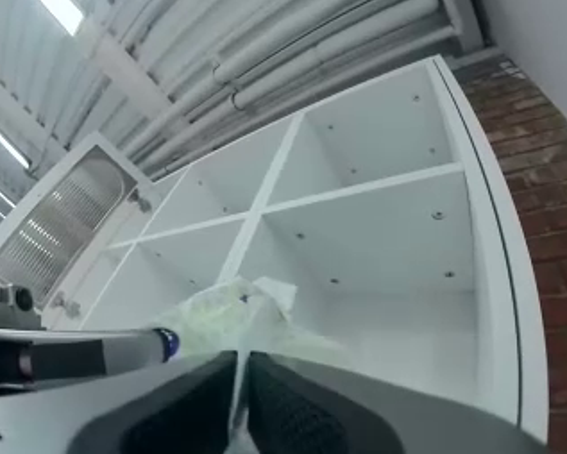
Q: What's the depth to the surface at (226, 75)? In centimetres, please. Reply in plain English.
A: In this image, the depth of the surface at (226, 75) is roughly 119.1 centimeters.
Q: What depth would a depth sensor at the camera report for the surface at (126, 229)? In centimetres, please. Reply in plain English.
A: The camera is separated from the surface at (126, 229) by 86.5 centimeters.
Q: Tell me how far into the scene the surface at (292, 399) sits, measured from the camera. In centimetres, please. Reply in plain English.
A: The surface at (292, 399) is at a depth of 8.2 centimeters.
Q: how far away is the surface at (22, 154) from the camera in this shot
In centimetres, please. Reply in plain English.
A: The surface at (22, 154) lies at roughly 254.6 centimeters from the camera.
Q: Roughly how far is the surface at (478, 99) from the surface at (226, 75) in the actual scene? In centimetres, please. Reply in plain English.
A: The estimated distance from the surface at (226, 75) to the surface at (478, 99) is 106.8 centimeters.
Q: For this photo, is the surface at (59, 54) or the surface at (428, 351) closer to the camera? Reply in plain English.
A: Of the surface at (59, 54) and the surface at (428, 351), the lower depth value goes to the surface at (428, 351).
Q: If you stretched a string from the surface at (59, 54) straight to the surface at (428, 351), how long would it be? In centimetres, please. Reply in plain English.
A: Taking depth into account, the surface at (59, 54) and the surface at (428, 351) are 306.3 centimeters apart.
